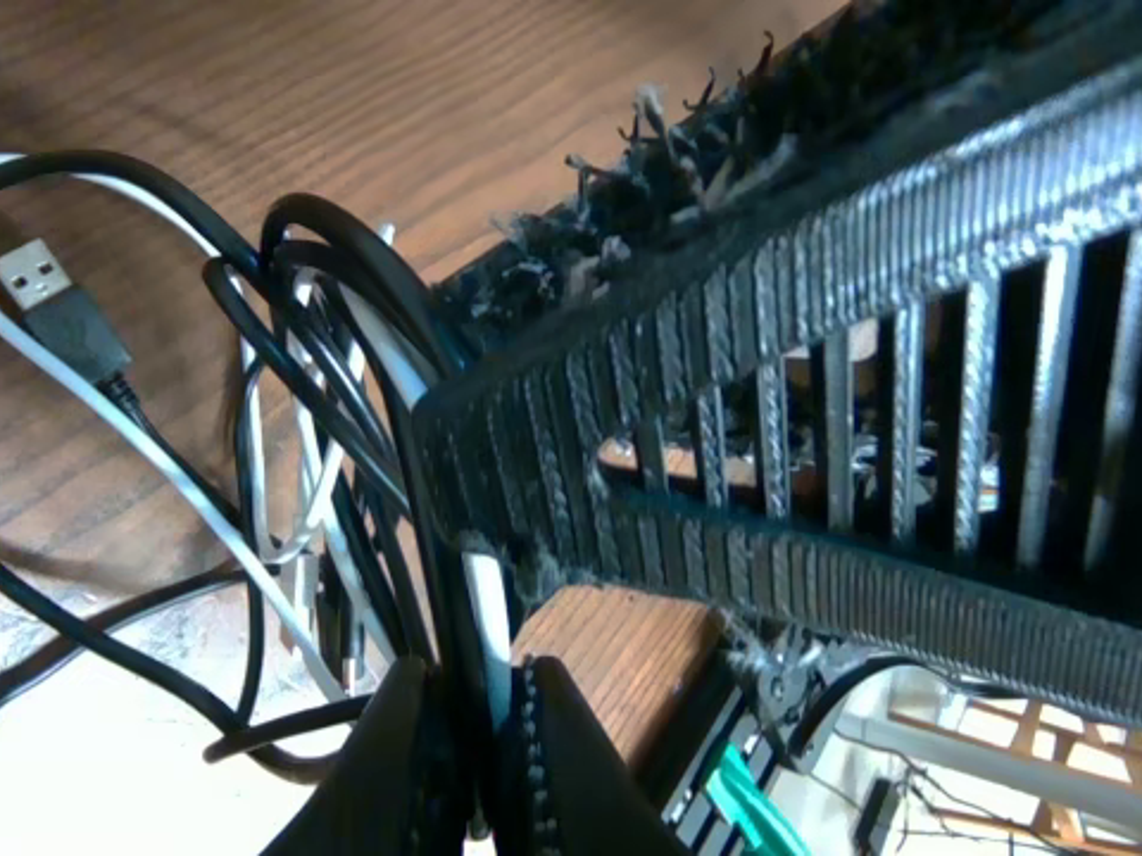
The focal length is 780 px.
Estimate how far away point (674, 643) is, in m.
0.329
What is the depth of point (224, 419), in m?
0.206
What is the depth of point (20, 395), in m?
0.175
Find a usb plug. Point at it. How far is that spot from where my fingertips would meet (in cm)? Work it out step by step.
Where the fingertips would meet: pixel (475, 702), depth ~ 9.5 cm
Usb plug: pixel (67, 324), depth ~ 17.5 cm
Forward = object depth - fingertip depth = 17.5 - 9.5 = 8.0 cm
Right of the fingertips ~ -9.4 cm
Down from the fingertips ~ -5.8 cm
Distance = sqrt(forward**2 + right**2 + down**2) = sqrt(8.0**2 + (-9.4)**2 + (-5.8)**2) = 13.6 cm
